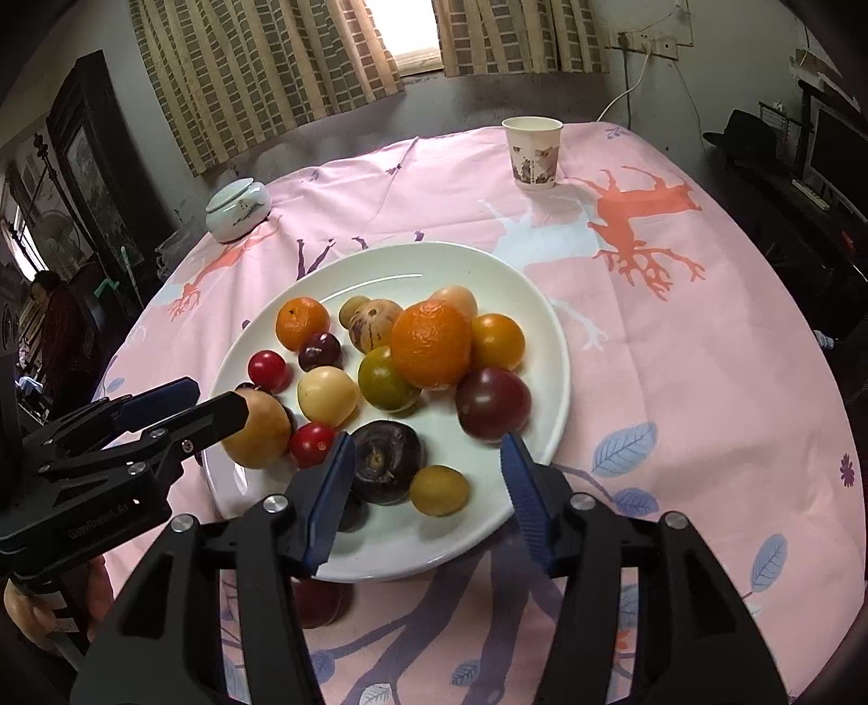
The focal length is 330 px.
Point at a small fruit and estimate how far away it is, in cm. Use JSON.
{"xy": [438, 489], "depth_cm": 14.8}
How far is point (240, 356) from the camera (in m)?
0.247
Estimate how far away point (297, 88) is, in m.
0.734
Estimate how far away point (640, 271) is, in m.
0.234
